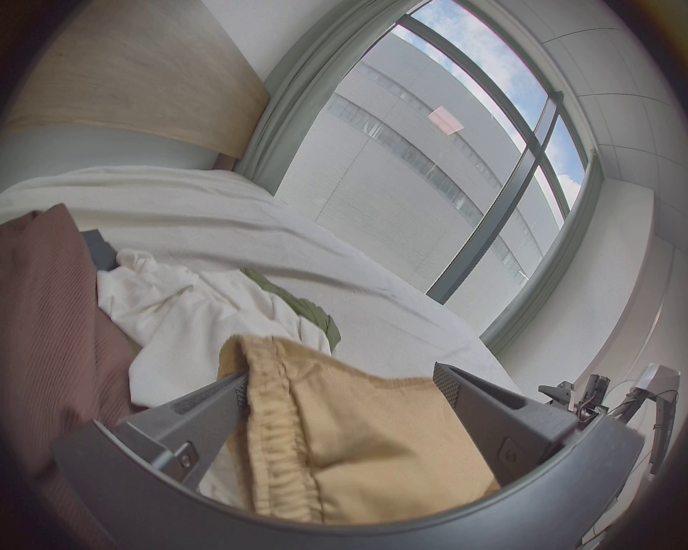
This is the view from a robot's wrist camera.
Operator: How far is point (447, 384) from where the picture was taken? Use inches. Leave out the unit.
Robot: 3.3
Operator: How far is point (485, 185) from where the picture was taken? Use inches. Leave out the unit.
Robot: 42.4
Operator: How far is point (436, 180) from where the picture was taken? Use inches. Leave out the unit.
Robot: 41.6
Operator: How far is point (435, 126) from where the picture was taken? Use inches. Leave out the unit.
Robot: 36.0
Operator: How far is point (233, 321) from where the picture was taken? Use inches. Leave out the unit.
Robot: 5.6
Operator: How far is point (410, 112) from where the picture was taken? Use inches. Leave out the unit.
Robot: 34.6
